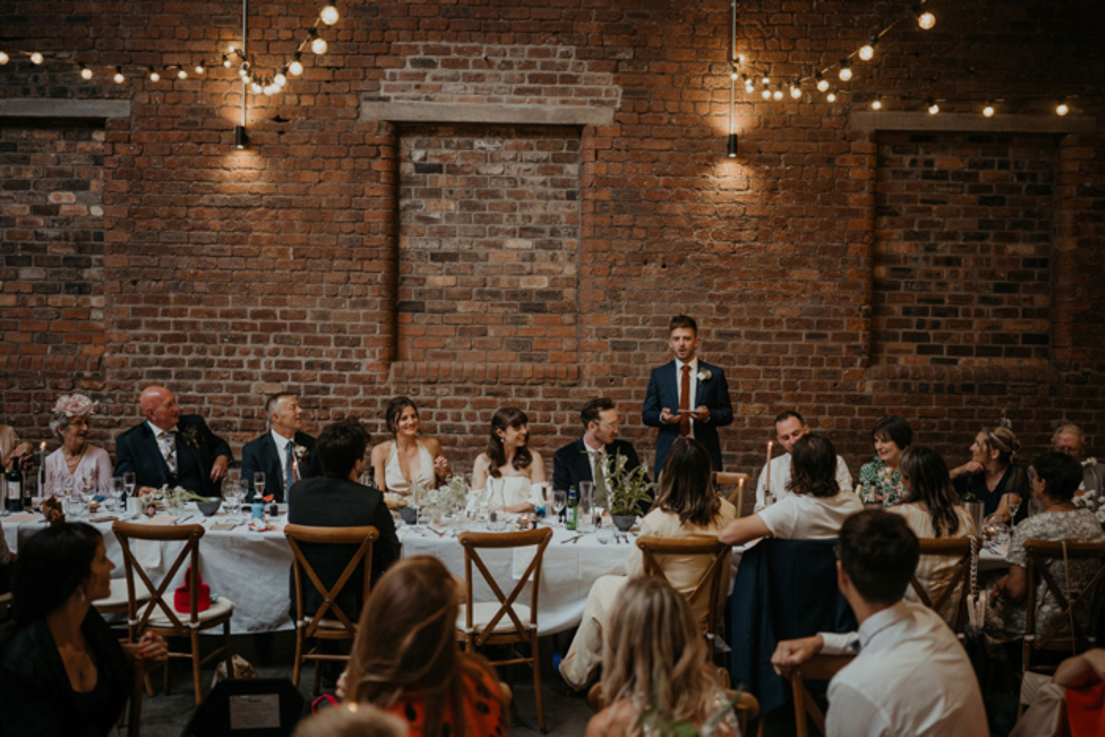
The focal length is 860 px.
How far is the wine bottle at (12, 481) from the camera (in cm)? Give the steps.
Opposite edges: (14, 458), (13, 512)
True size ≈ 28.1 cm
Size in pixels = √((14 − 13)² + (512 − 458)²) = 54 px
Distance from the camera = focal length × true size ÷ size in pixels = 860 × 28.1 ÷ 54 = 447.5 cm
